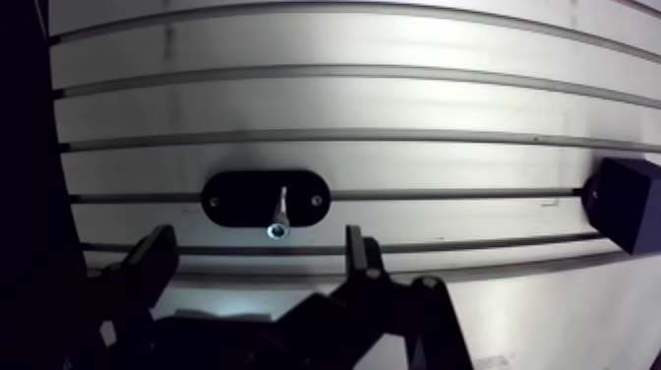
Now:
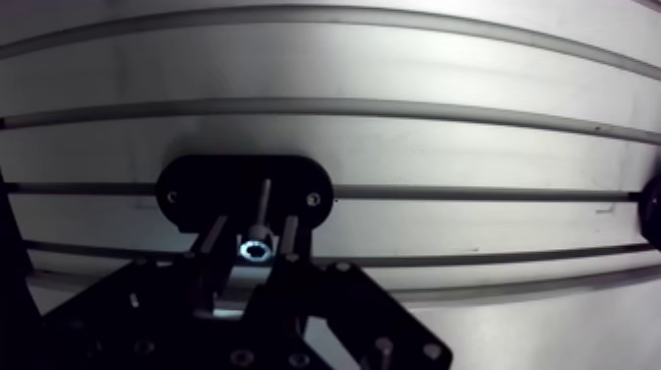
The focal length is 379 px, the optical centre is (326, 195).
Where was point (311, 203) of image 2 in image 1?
[314, 203]
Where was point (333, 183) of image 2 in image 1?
[330, 189]
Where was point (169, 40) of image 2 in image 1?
[211, 88]
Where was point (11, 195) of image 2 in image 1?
[73, 205]
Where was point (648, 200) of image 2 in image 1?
[588, 194]
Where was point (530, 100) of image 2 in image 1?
[474, 122]
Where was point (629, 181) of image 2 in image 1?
[568, 179]
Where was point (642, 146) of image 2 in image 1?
[577, 150]
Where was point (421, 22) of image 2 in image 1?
[389, 71]
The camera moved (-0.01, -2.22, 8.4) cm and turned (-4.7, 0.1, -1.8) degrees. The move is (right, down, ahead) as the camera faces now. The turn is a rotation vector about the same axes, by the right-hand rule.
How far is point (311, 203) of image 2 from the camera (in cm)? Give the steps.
Match in image 1: (314, 203)
Lens distortion: small
With the camera's turn undone = (314, 203) rotated by (4.7, -0.1, 1.8) degrees = (314, 171)
Shift in y = 171 - 203 = -32 px
Pixels from centre = 171 - 195 = -24 px
Depth = (focal length × move down - pixels from centre × move ahead) / shift = (379 × (-2.22) - (-24) × 8.4) / (-32) = (-841.38 - (-201.6)) / (-32) = -639.78 / (-32) = 20.0 cm
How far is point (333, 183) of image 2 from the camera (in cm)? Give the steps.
Match in image 1: (330, 189)
Lens distortion: small
With the camera's turn undone = (330, 189) rotated by (4.7, -0.1, 1.8) degrees = (330, 158)
Shift in y = 158 - 183 = -25 px
Pixels from centre = 158 - 195 = -37 px
Depth = (focal length × move down - pixels from centre × move ahead) / shift = (379 × (-2.22) - (-37) × 8.4) / (-25) = (-841.38 - (-310.8)) / (-25) = -530.58 / (-25) = 21.2 cm
